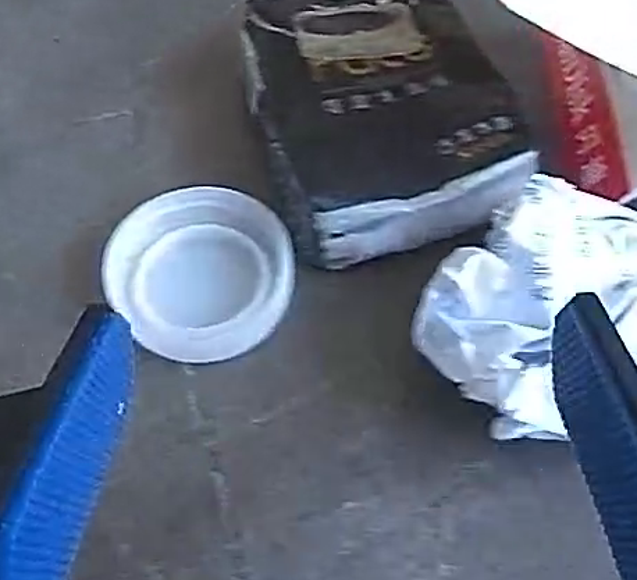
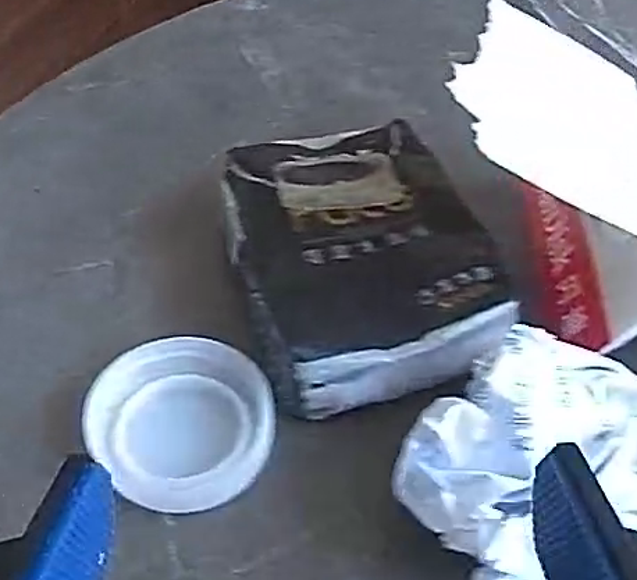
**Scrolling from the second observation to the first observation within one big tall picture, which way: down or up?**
Down.

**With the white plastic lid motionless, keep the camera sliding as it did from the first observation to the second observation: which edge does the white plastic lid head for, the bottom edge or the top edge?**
The bottom edge.

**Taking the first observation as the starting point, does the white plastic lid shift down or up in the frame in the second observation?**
Down.

